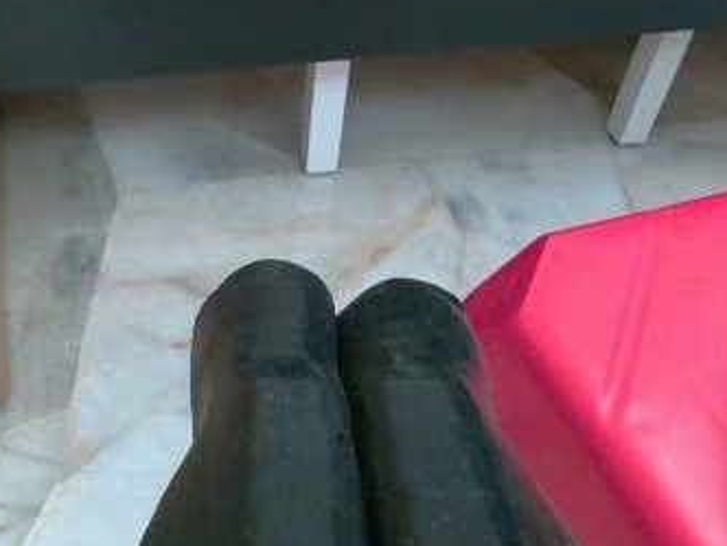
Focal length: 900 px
* **camera depth of the point at (158,351):** 33.3 inches
* **closer: the point at (531,180) or the point at (594,444):** the point at (594,444)
* **camera range to the point at (528,424):** 12.9 inches
* **depth at the point at (373,246):** 38.6 inches
* **nearer the camera, the point at (368,472) or the point at (644,516):** the point at (368,472)
